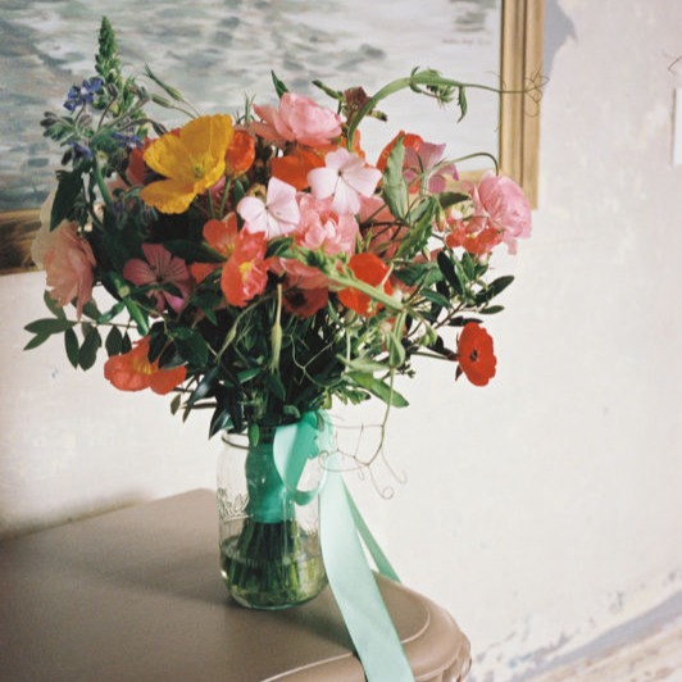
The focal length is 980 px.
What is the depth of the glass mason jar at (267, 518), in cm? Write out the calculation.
Opposite edges: (245, 435), (264, 609)
Actual size ≈ 17.6 cm
Size in the image = √((264 − 245)² + (609 − 435)²) = 175 px
Distance from the camera = focal length × actual size / size in the image = 980 × 17.6 / 175 = 98.6 cm
